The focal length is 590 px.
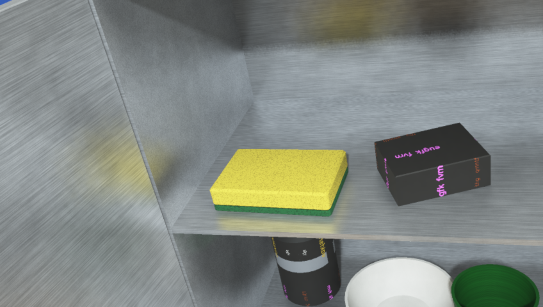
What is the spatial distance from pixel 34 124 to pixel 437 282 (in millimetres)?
489

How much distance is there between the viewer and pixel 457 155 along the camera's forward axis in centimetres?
48.3

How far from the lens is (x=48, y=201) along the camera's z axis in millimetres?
401

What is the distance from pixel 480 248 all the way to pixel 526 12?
1.021 feet

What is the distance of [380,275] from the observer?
2.332 ft

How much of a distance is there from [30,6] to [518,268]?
61.1 centimetres

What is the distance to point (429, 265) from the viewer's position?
691 millimetres

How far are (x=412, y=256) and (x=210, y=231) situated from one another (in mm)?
352

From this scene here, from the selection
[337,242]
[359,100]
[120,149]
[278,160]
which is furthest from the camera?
[337,242]

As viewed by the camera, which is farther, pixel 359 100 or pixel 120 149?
pixel 359 100

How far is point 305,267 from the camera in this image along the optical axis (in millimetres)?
682

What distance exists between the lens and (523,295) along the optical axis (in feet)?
1.94

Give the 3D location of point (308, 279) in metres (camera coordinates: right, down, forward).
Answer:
(0.044, 0.148, 0.691)

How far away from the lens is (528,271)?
704 millimetres

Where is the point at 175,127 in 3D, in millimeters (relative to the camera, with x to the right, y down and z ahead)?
(-87, -24, 532)

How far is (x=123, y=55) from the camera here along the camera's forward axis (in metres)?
0.46

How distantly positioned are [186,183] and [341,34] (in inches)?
9.64

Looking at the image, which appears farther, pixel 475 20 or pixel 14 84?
pixel 475 20

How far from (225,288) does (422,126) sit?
0.886ft

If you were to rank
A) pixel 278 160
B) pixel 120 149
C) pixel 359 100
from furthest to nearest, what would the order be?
pixel 359 100 > pixel 278 160 > pixel 120 149

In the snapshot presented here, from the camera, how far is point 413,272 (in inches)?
27.74

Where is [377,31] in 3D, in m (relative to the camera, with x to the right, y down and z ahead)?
(0.115, -0.133, 0.635)
